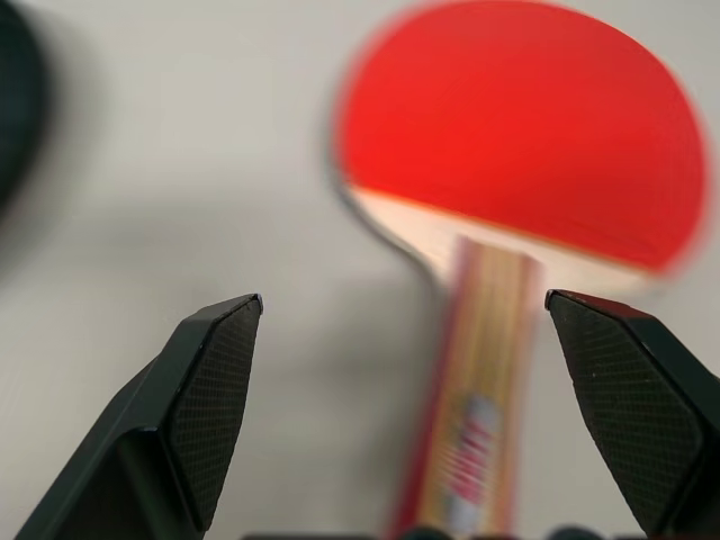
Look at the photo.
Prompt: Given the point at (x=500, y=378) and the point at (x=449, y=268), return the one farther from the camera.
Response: The point at (x=449, y=268)

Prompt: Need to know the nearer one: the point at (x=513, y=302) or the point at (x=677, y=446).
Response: The point at (x=677, y=446)

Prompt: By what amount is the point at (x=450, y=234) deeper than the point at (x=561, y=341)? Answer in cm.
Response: 7.9 cm

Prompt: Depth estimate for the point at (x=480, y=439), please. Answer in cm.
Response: 13.8 cm

